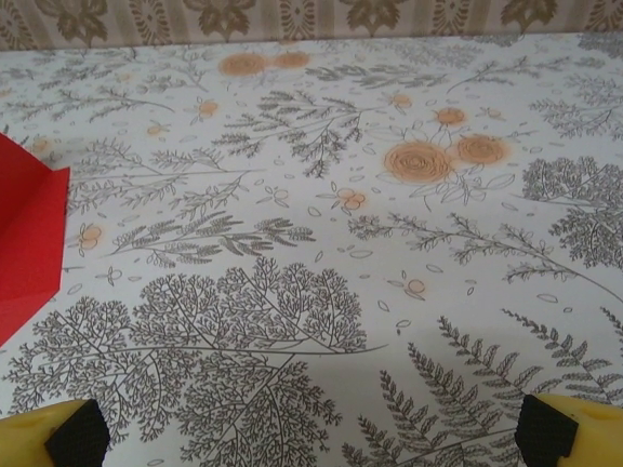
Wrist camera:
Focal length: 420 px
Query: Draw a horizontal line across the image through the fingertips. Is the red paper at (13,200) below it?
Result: No.
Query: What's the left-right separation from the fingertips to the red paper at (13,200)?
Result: The TCP must translate sideways to align with the red paper at (13,200), by 16.9 cm to the left.
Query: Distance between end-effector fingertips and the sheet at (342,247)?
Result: Right now, the sheet at (342,247) is 13.2 cm from the gripper tips.
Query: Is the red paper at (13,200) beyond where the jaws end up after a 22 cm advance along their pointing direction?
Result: no
